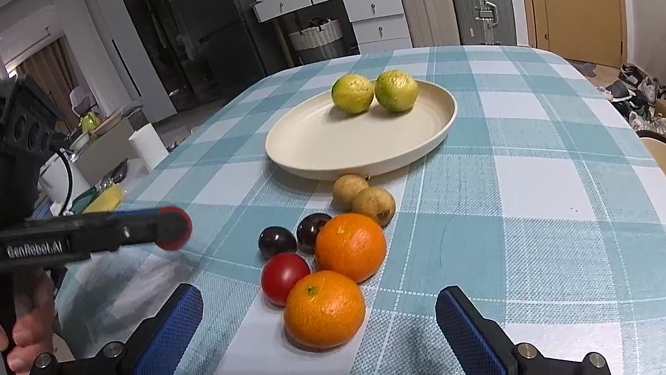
**If columns are counted from the image's left edge, is the red tomato located at (285, 269)'s column number minus the white paper roll located at (146, 142)'s positive or negative?**
positive

**Suppose this picture is shown in an ordinary, unmirrored preview. Does the orange located at (324, 312) appear on the right or left side of the white paper roll located at (146, 142)?**
right

**To focus on the red tomato located at (285, 269) instead of the white paper roll located at (146, 142), should a photographer set the lens nearer or farther?**
nearer

